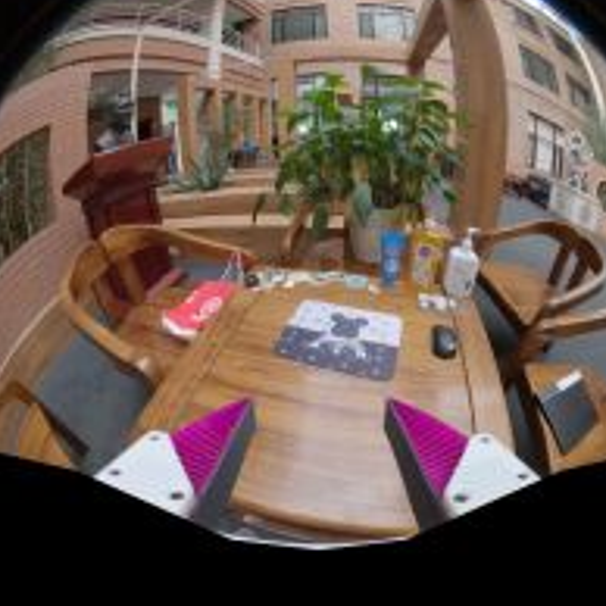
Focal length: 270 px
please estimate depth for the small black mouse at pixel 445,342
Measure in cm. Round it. about 52 cm
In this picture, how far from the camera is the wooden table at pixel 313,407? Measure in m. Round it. about 0.45 m
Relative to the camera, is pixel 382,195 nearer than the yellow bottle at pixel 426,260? no
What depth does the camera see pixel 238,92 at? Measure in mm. about 5100 mm
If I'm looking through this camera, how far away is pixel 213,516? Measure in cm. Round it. about 7 cm
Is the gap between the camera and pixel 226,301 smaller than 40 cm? no
